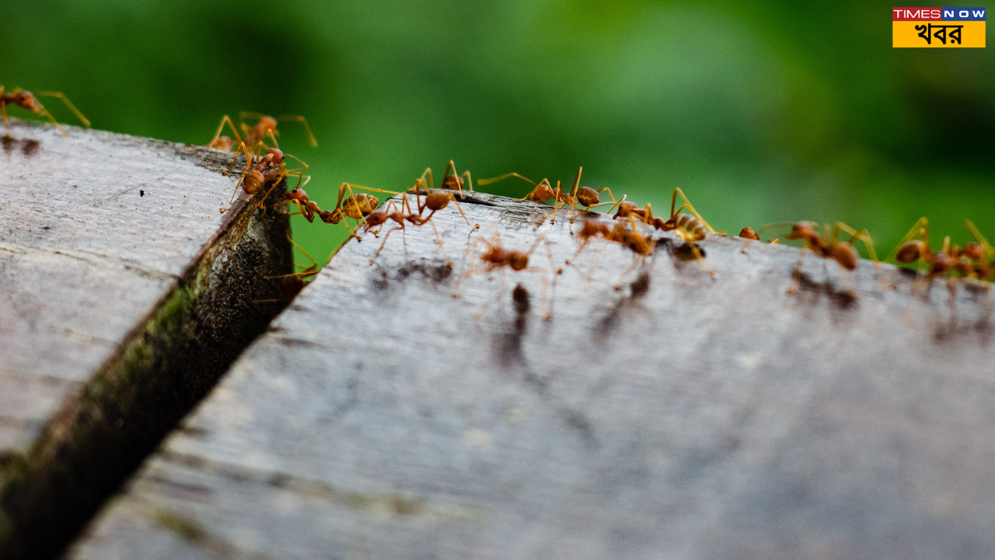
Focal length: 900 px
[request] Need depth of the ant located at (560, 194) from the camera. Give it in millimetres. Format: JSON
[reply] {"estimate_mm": 75}
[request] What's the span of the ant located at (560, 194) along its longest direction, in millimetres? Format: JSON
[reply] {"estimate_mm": 12}
